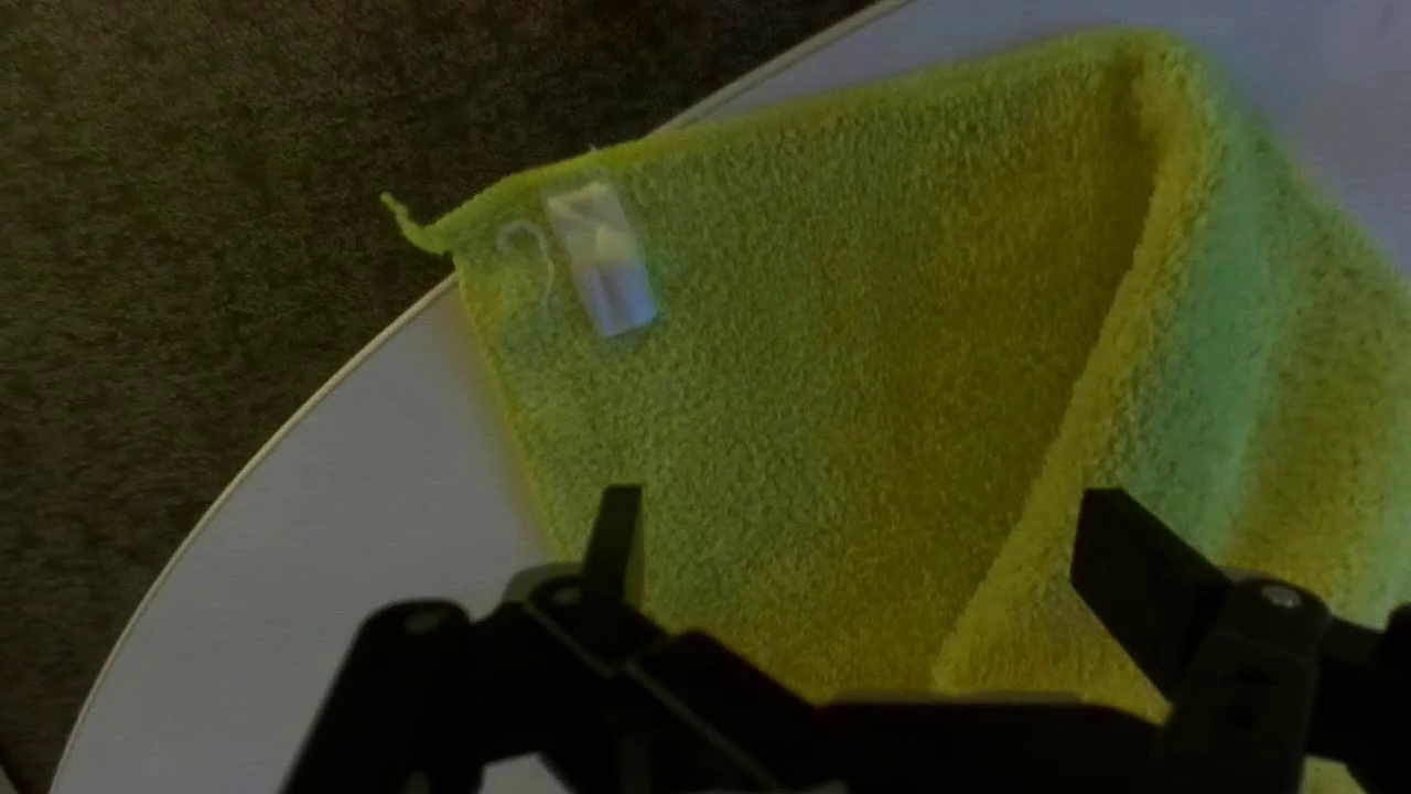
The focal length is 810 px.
Query: Measure the width of the white tag at (601, 259) from the image. Give it in m. Digits only.
Result: 0.019
Query: Report the longest visible dimension of the white tag at (601, 259). Give it in m. Digits only.
Result: 0.038
